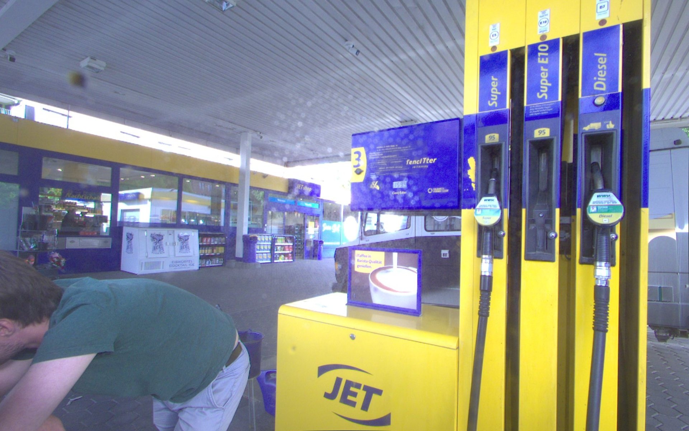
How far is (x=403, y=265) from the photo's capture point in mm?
5699

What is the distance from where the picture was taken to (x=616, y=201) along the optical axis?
3.90 ft

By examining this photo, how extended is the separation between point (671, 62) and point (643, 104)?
0.25m

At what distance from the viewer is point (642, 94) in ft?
3.59

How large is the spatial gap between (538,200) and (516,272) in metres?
3.89

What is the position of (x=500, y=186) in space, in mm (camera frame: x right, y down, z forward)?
(525, -116, 1192)

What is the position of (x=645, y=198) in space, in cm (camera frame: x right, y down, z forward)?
(88, -7, 103)

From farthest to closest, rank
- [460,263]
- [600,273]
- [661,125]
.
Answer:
[460,263]
[600,273]
[661,125]

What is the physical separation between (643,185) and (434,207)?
682 millimetres

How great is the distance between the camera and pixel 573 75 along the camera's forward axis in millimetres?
1255

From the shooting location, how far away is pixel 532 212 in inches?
46.1

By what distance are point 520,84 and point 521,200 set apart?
1.15 feet

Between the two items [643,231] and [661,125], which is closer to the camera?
[643,231]

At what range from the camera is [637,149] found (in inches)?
45.5

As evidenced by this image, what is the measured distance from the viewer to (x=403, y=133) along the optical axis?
61.3 inches

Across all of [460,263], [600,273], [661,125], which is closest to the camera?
[661,125]

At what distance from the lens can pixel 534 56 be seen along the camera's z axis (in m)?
1.08

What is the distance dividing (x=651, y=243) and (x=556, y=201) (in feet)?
0.90

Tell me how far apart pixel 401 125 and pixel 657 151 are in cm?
89

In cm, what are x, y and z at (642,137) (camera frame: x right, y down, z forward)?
(97, -27, 115)

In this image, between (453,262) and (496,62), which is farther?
(453,262)

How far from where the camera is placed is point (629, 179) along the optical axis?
1.13 meters

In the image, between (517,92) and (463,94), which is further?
(517,92)
